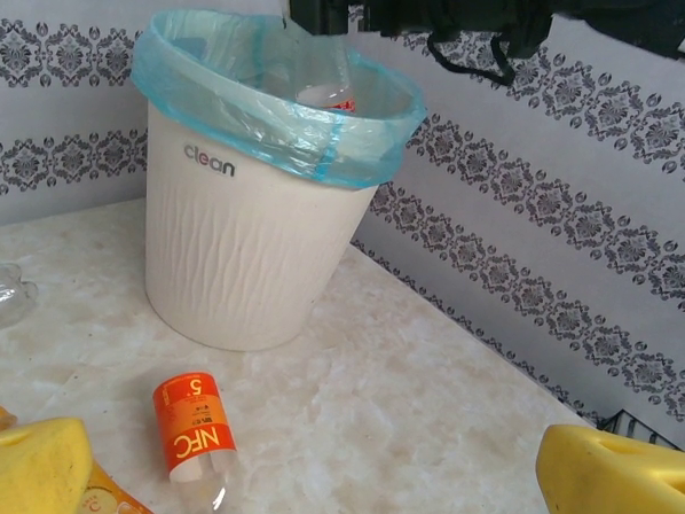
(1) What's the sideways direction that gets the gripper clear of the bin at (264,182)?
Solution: Right
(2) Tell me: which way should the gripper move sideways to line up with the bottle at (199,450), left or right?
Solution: Left
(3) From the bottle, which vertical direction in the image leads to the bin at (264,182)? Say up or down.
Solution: Up
